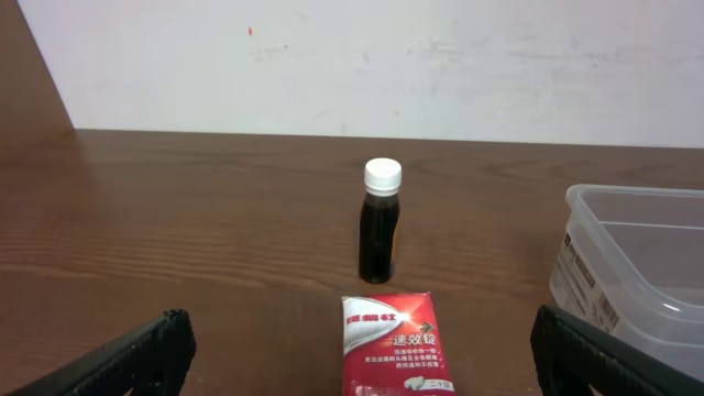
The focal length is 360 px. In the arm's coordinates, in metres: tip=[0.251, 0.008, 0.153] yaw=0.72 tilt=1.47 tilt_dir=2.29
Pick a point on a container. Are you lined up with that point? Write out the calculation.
Container: pixel (627, 279)
Spot straight below the gripper: below the image
Gap right in the image: about 0.164 m
Gap up in the image: about 0.090 m
Image right, in the arm's axes = (cos(yaw), sin(yaw)) = (cos(0.72), sin(0.72)) = (0.752, 0.659)
Image up, in the arm's axes = (-sin(yaw), cos(yaw)) = (-0.659, 0.752)
Move = gap right * image right + gap up * image up = 0.164 * (0.752, 0.659) + 0.090 * (-0.659, 0.752) = (0.064, 0.176) m
Goal = tip + move = (0.251, 0.008) + (0.064, 0.176) = (0.315, 0.184) m
Distance to move = sqrt(0.064^2 + 0.176^2) = 0.187 m
Lined up (within 0.02 m)? 0.187 >= 0.02, so no
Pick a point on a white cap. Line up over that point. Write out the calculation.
White cap: pixel (382, 169)
Spot straight below the gripper: below the image
Gap right in the image: about 0.023 m
Gap up in the image: about 0.189 m
Image right, in the arm's axes = (cos(yaw), sin(yaw)) = (cos(0.72), sin(0.72)) = (0.752, 0.659)
Image up, in the arm's axes = (-sin(yaw), cos(yaw)) = (-0.659, 0.752)
Move = gap right * image right + gap up * image up = 0.023 * (0.752, 0.659) + 0.189 * (-0.659, 0.752) = (-0.107, 0.157) m
Goal = tip + move = (0.251, 0.008) + (-0.107, 0.157) = (0.144, 0.165) m
Distance to move = sqrt((-0.107)^2 + 0.157^2) = 0.190 m
Lined up before moving (within 0.02 m)? 0.190 >= 0.02, so no
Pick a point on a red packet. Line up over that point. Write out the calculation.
Red packet: pixel (394, 355)
Spot straight below the gripper: below the image
Gap right in the image: about 0.030 m
Gap up in the image: about 0.079 m
Image right, in the arm's axes = (cos(yaw), sin(yaw)) = (cos(0.72), sin(0.72)) = (0.752, 0.659)
Image up, in the arm's axes = (-sin(yaw), cos(yaw)) = (-0.659, 0.752)
Move = gap right * image right + gap up * image up = 0.030 * (0.752, 0.659) + 0.079 * (-0.659, 0.752) = (-0.030, 0.079) m
Goal = tip + move = (0.251, 0.008) + (-0.030, 0.079) = (0.221, 0.087) m
Distance to move = sqrt((-0.030)^2 + 0.079^2) = 0.085 m
Lined up before moving (within 0.02 m)? 0.085 >= 0.02, so no
